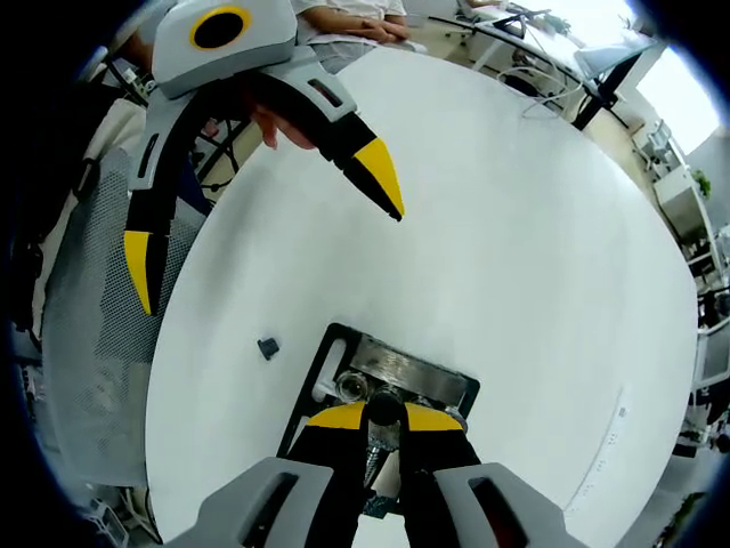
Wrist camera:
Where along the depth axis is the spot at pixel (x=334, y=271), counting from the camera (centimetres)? 20.5 centimetres.
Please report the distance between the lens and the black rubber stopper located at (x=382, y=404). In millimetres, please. 117 millimetres.
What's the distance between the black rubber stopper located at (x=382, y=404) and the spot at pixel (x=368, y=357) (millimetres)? 38 millimetres.
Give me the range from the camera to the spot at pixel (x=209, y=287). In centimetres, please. 19.8 centimetres.
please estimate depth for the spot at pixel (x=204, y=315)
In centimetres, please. 19.3 centimetres.
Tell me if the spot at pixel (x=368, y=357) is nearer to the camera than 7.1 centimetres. No.
